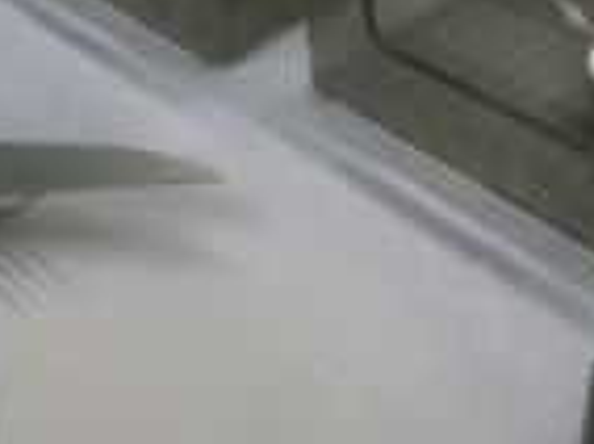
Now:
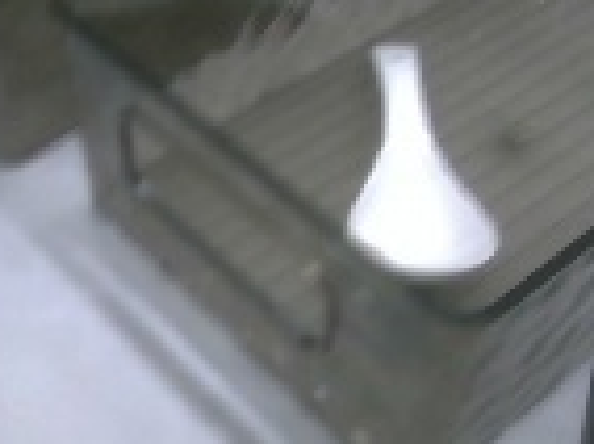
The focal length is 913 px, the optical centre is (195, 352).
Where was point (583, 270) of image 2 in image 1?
out of view
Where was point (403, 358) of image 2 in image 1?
out of view
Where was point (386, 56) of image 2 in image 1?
out of view
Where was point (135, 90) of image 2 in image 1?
out of view
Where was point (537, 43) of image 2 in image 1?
out of view
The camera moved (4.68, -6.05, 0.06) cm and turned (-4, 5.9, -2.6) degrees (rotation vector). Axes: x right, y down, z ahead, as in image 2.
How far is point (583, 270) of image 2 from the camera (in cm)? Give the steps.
Match in image 1: out of view, so can't triangulate
Estimated depth ~ 19.8 cm
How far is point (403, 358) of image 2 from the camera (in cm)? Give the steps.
Match in image 1: out of view, so can't triangulate
Estimated depth ~ 19.5 cm
